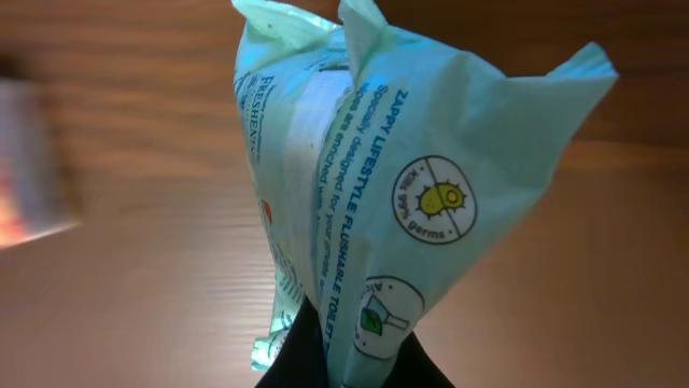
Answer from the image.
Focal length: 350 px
The point at <439, 332> has a depth from the camera of 7.7 in.
The point at <307, 324> has a depth from the camera of 2.9 in.
The point at <171, 23> has a depth from the camera of 6.6 in.
The point at <109, 105> has a depth from the camera of 6.7 in.
